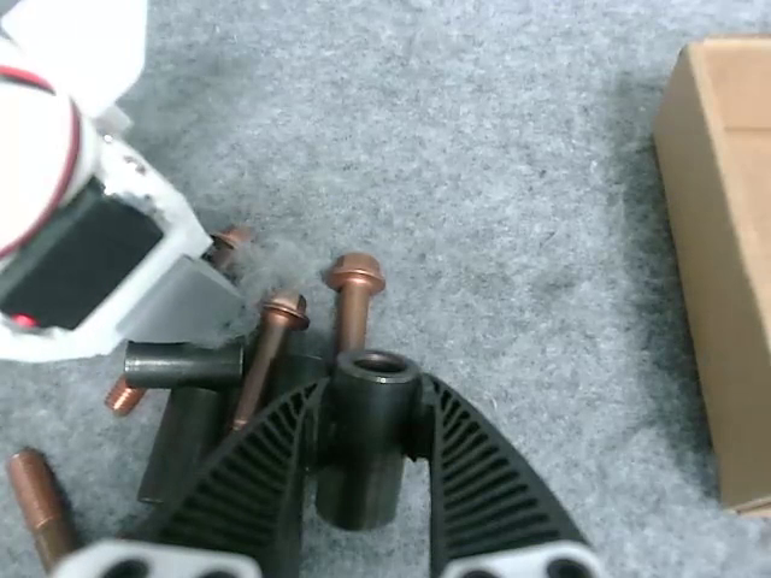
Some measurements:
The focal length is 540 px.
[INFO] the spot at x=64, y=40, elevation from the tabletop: 103 mm
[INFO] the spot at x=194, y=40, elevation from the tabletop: 0 mm
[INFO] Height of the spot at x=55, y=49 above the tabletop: 103 mm
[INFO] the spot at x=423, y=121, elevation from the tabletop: 0 mm
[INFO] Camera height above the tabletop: 164 mm
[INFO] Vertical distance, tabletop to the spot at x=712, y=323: 17 mm
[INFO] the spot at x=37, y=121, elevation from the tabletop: 97 mm
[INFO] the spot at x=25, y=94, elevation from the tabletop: 100 mm
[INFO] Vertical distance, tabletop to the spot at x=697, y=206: 24 mm
